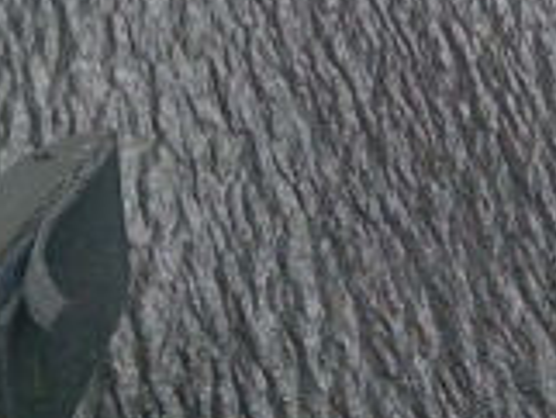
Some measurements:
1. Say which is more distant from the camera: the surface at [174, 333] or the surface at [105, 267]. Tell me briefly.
Farther: the surface at [174, 333]
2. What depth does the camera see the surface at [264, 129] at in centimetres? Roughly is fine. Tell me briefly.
It's roughly 17 centimeters from the lens.
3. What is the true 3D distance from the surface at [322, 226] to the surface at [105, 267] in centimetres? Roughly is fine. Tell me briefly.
7 centimeters or so.
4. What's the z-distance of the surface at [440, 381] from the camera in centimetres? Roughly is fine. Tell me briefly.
About 15 centimeters.
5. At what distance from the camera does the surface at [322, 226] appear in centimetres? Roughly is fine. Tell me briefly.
It's 16 centimeters away.
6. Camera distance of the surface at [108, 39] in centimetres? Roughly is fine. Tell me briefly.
The camera is 17 centimeters from the surface at [108, 39].
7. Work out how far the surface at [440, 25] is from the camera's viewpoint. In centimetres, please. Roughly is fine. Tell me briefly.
About 19 centimeters from the camera.
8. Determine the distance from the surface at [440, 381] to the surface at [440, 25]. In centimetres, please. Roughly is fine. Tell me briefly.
The distance is about 9 centimeters.
